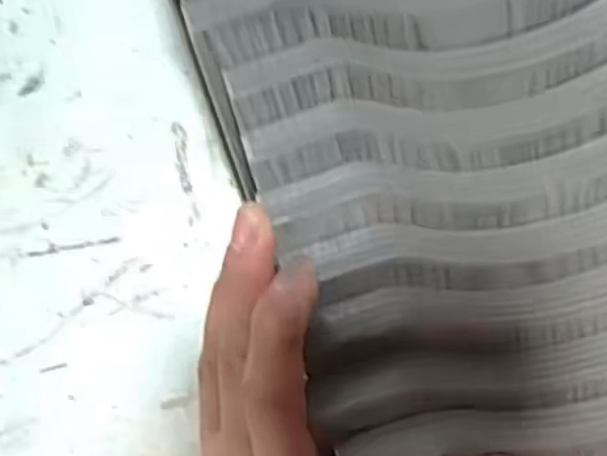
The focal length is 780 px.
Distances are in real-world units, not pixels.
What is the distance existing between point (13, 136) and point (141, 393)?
0.437 feet

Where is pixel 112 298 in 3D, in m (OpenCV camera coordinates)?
(-0.088, 0.033, 0.354)

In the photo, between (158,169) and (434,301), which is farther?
(158,169)

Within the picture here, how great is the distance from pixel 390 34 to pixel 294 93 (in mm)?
39

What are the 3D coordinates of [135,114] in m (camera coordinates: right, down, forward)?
(-0.078, -0.051, 0.360)

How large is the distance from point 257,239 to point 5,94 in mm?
193

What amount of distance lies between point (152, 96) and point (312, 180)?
0.478 ft

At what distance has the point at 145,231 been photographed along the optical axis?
35.5 centimetres

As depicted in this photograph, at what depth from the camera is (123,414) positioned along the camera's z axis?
1.140ft

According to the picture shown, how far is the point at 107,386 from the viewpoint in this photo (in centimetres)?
35.0

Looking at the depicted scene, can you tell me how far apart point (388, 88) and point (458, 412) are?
4.02 inches

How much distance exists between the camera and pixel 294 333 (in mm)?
217

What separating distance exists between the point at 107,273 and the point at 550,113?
20.1 cm

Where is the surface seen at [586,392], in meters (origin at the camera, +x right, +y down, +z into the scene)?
(0.089, 0.053, 0.252)

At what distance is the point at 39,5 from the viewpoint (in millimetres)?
367

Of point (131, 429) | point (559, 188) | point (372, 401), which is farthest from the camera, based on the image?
point (131, 429)

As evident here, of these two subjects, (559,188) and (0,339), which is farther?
(0,339)

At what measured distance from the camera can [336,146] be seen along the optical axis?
24.2 centimetres

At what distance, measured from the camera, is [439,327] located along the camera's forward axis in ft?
0.785

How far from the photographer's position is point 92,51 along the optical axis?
1.194ft

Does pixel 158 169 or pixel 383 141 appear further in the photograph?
pixel 158 169

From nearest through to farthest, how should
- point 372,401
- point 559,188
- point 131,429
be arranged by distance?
point 372,401, point 559,188, point 131,429

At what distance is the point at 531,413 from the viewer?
0.247 metres
